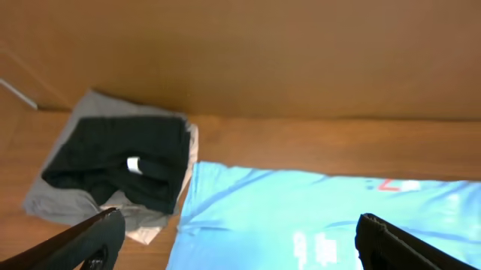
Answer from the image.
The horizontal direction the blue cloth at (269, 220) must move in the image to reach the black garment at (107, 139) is left.
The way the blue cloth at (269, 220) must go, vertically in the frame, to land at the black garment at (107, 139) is up.
